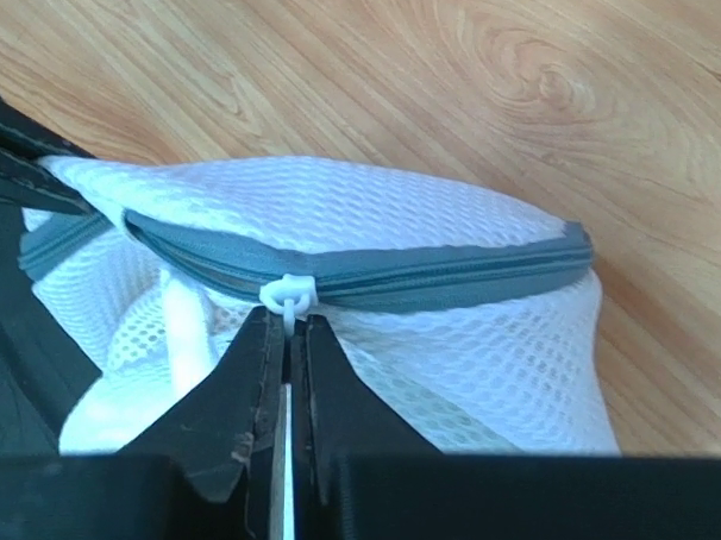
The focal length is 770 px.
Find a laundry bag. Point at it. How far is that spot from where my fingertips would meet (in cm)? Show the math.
Where the fingertips would meet: at (291, 327), depth ≈ 14.9 cm
Laundry bag: at (444, 275), depth ≈ 14.8 cm
Forward = object depth − fingertip depth = 14.8 − 14.9 = -0.1 cm
Right of the fingertips ≈ 2.9 cm
Down from the fingertips ≈ -1.0 cm
Total distance = √(forward² + right² + down²) = √((-0.1)² + 2.9² + (-1.0)²) = 3.1 cm
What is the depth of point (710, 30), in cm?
25.5
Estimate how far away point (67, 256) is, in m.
0.191
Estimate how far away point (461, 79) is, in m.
0.292
